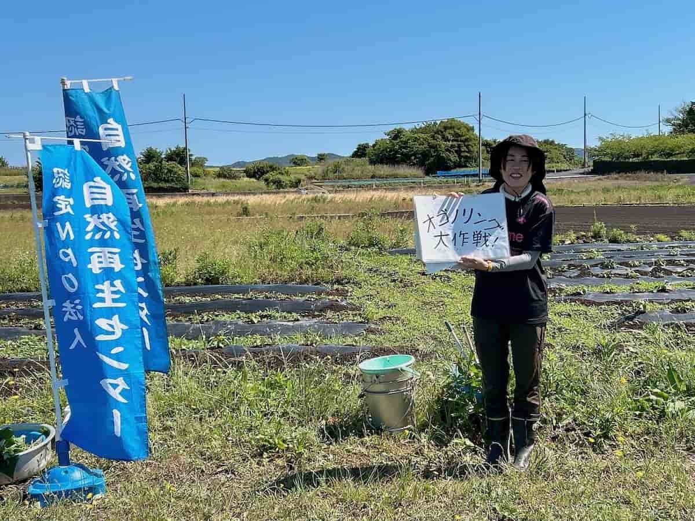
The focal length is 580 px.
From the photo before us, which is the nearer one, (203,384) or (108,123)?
(108,123)

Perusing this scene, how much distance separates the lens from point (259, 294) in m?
7.99

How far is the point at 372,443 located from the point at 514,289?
4.15 ft

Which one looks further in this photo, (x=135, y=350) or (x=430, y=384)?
(x=430, y=384)

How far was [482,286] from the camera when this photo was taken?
119 inches

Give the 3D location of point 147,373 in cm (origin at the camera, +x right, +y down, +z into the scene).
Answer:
(-150, 85, 438)

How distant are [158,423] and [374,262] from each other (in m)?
7.38

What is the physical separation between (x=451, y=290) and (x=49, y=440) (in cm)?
568

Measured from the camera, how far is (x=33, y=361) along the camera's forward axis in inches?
202

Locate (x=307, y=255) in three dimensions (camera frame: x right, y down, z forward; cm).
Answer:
(-65, -9, 943)

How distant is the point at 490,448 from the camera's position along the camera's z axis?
314cm

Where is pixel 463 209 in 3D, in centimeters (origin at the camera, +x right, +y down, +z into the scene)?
(60, -26, 301)

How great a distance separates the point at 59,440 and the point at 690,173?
52.6 m

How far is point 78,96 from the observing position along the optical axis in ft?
10.6

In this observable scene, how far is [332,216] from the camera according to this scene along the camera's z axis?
20.1 m

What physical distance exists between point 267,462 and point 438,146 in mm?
57513

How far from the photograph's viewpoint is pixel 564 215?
1986 cm

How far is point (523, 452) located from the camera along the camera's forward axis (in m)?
3.05

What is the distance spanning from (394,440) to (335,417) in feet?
1.51

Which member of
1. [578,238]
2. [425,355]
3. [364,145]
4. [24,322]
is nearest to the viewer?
[425,355]

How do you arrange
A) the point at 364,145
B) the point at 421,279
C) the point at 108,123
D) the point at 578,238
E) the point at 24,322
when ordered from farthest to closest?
the point at 364,145 → the point at 578,238 → the point at 421,279 → the point at 24,322 → the point at 108,123

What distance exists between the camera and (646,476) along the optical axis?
2891 millimetres
